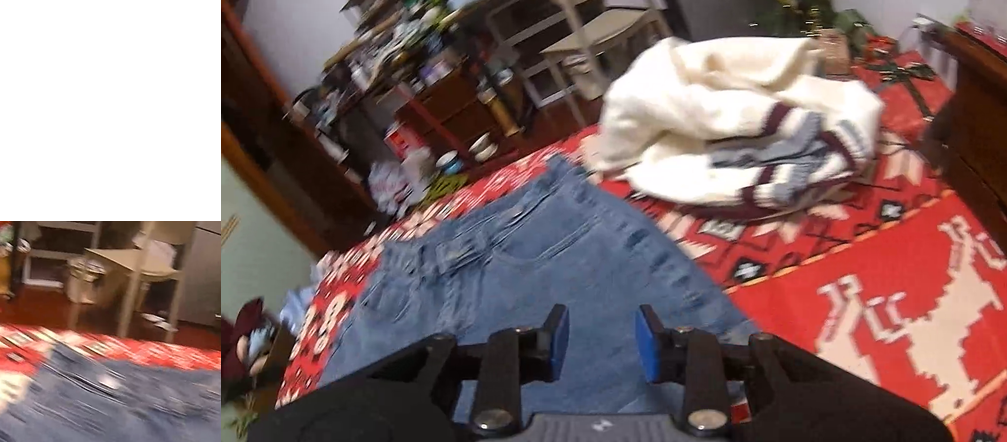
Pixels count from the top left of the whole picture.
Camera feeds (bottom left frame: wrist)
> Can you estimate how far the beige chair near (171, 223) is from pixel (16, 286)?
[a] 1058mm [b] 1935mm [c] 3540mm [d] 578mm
a
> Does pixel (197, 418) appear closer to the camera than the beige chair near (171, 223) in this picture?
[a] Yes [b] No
a
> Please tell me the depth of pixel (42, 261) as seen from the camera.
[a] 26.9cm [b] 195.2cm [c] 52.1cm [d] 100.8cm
b
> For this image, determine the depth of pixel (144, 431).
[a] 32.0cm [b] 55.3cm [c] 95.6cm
a
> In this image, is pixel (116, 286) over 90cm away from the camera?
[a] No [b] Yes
b
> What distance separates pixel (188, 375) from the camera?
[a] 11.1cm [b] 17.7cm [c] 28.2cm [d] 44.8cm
d
